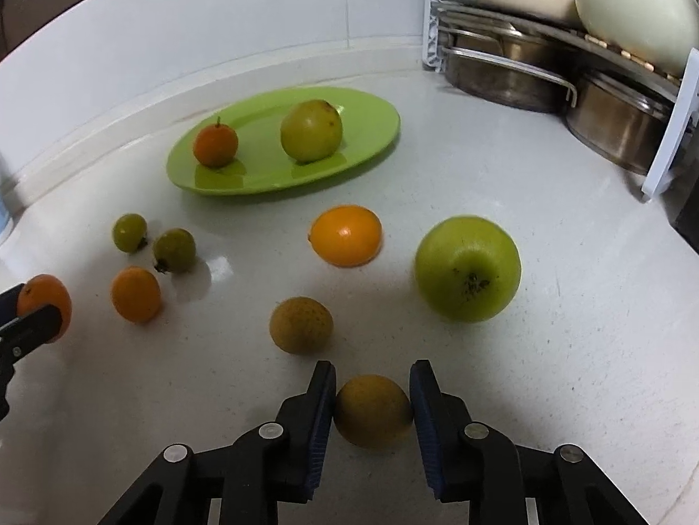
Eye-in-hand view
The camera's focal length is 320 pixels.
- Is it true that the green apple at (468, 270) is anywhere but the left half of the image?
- Yes
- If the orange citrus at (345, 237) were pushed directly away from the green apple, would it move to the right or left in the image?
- Left
